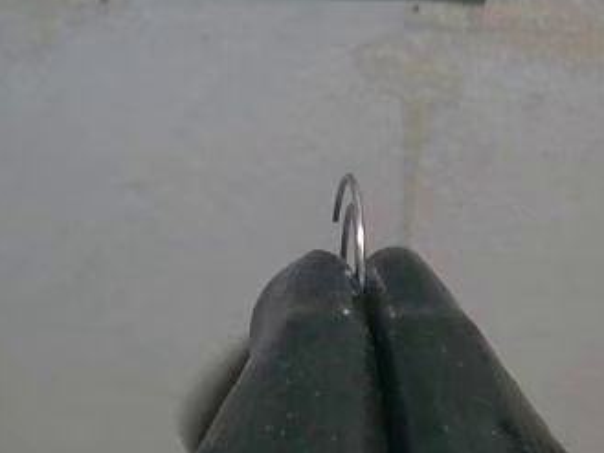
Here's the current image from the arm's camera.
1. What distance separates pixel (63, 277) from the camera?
48.2 cm
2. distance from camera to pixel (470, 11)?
38.9 cm
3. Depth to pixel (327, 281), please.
8.4 cm
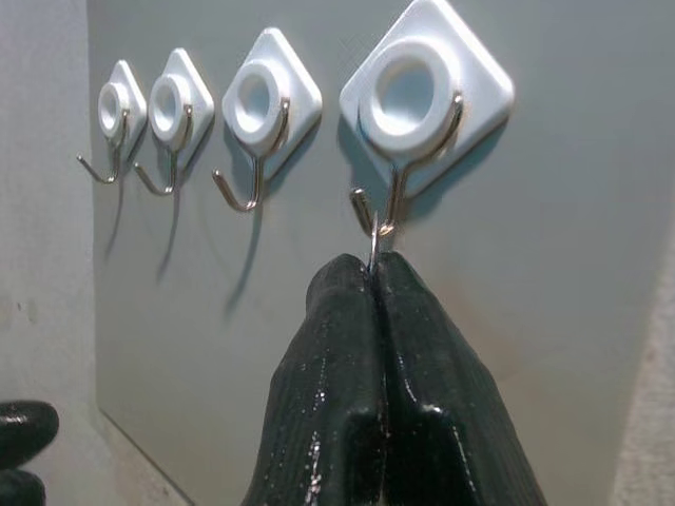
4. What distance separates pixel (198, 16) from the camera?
18.1 cm
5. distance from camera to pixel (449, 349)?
6.5 cm
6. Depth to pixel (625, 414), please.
9.5 cm
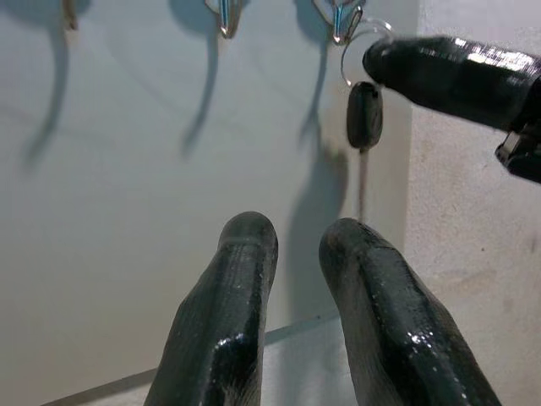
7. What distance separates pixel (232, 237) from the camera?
8.4 cm
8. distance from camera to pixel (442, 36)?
14.5 cm
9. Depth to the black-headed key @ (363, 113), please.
16.9 cm
